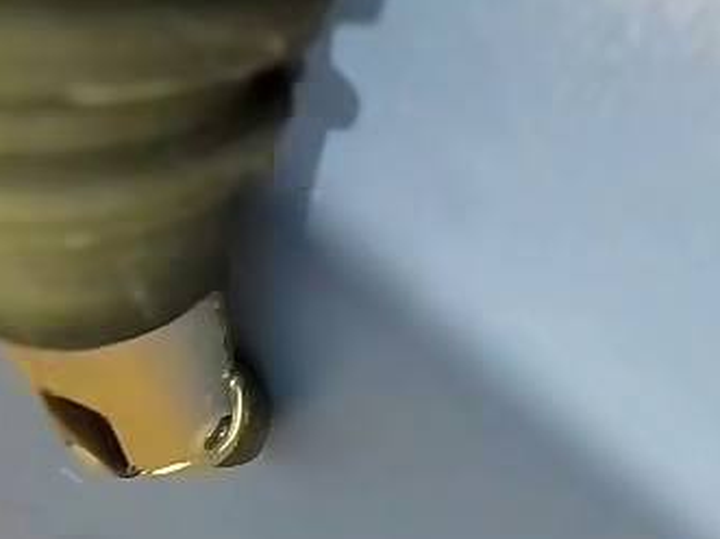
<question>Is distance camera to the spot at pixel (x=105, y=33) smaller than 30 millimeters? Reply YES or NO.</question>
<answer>NO</answer>
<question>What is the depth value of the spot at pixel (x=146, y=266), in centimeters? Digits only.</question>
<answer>8.3</answer>
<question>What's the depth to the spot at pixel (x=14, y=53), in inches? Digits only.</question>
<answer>2.4</answer>
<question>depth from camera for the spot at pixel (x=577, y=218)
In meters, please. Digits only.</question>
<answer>0.065</answer>
